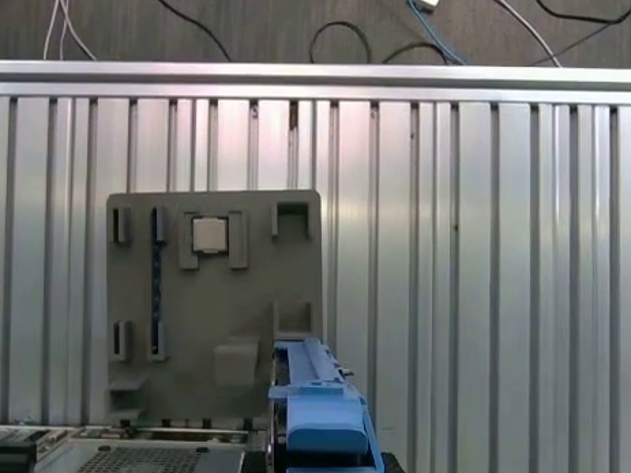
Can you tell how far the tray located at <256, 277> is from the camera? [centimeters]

approximately 51.8 cm

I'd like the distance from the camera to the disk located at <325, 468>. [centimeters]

approximately 11.8 cm

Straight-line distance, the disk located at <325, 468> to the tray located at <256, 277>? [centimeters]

approximately 40.4 cm

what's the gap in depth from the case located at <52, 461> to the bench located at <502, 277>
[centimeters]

approximately 15.3 cm

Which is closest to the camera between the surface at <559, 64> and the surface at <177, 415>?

the surface at <177, 415>

